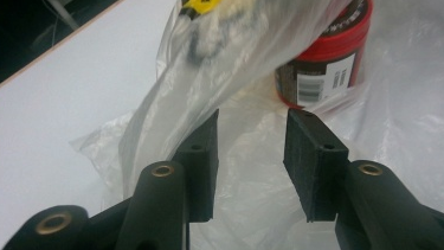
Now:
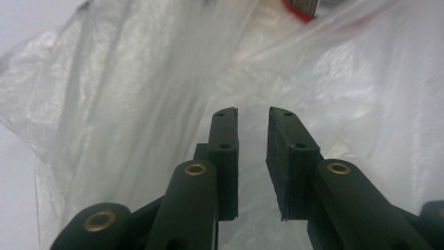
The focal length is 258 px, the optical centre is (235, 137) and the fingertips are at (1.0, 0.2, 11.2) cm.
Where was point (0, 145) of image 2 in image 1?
[81, 183]
